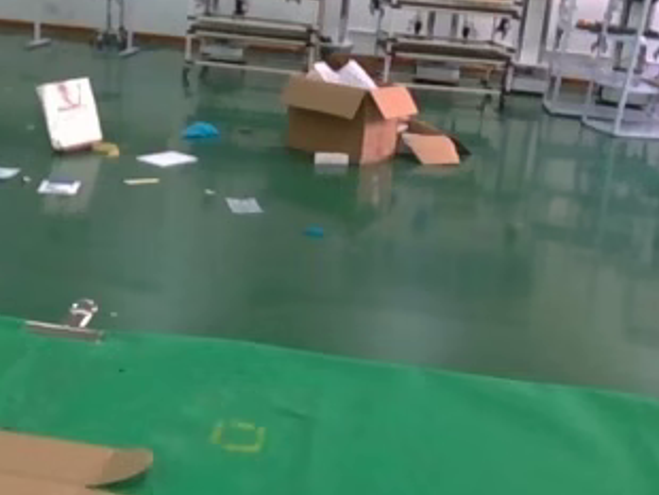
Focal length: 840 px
Prompt: Estimate the true distance between the point at (x=489, y=79) and the point at (x=636, y=13). No need to be exact.
Response: 1.1 metres

Prompt: Tell which is farther away: the point at (x=636, y=13) or the point at (x=162, y=289).
Response: My answer is the point at (x=636, y=13).

Prompt: If I'm looking through this camera, how far away is the point at (x=500, y=115)? No need to be exact.
Response: Maybe 5.3 metres.

Prompt: What's the camera's distance to the point at (x=100, y=130)? No need to be exact.
Response: Depth: 4.2 metres.

Prompt: Depth of the point at (x=92, y=113) from the viewer? No need to be exact.
Response: 4.1 metres, roughly.

Prompt: Say the depth of the point at (x=489, y=79). No need to be exact.
Response: Depth: 5.6 metres.

Prompt: camera to the point at (x=245, y=417) distance pls
No need to be exact.
Response: The point at (x=245, y=417) sits about 0.7 metres away.

Prompt: The point at (x=100, y=130) from the point at (x=245, y=417), distance? No need to be exact.
Response: Just about 3.7 metres.

